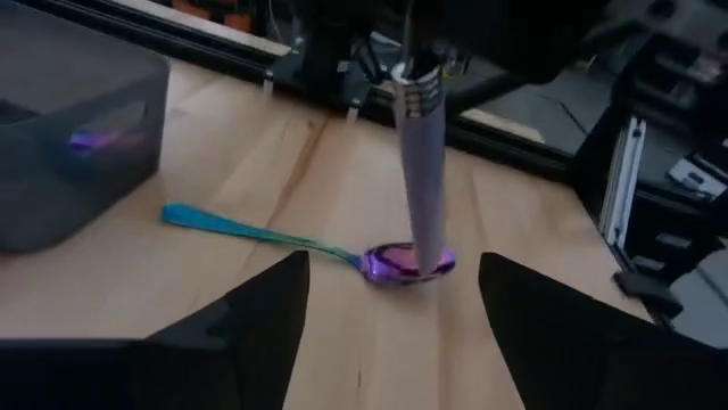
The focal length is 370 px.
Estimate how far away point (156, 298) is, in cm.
19.7
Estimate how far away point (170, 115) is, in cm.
33.8
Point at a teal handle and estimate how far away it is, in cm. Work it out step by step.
Pixel: (180, 214)
Endpoints: (162, 210), (358, 257)
Apparent size = sqrt((358 - 162)**2 + (257 - 210)**2) = 202 px
Real size ~ 13.6 cm
Distance = focal length * real size / apparent size = 370 * 13.6 / 202 = 24.9 cm
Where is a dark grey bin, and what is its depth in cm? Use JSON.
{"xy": [82, 81], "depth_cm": 28.1}
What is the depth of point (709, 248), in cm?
47.6
